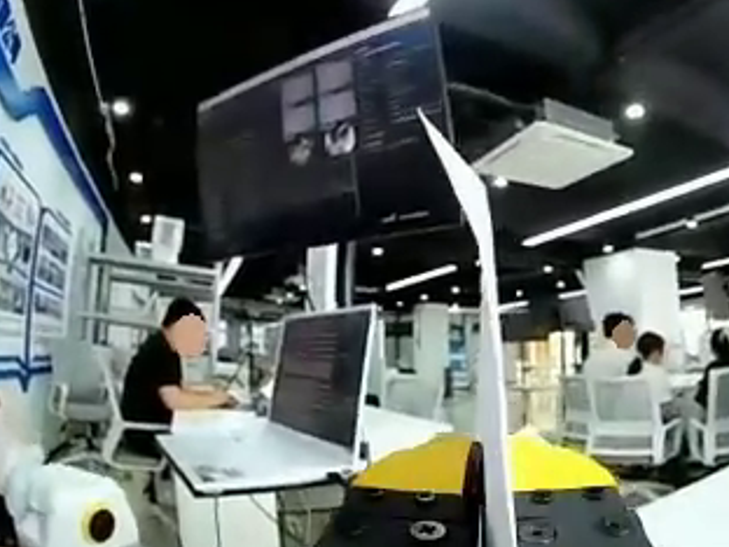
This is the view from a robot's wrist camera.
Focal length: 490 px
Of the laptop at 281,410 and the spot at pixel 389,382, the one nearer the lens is the laptop at 281,410.
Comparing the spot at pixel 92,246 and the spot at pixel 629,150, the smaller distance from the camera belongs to the spot at pixel 629,150.
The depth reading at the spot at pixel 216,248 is 1.02m.
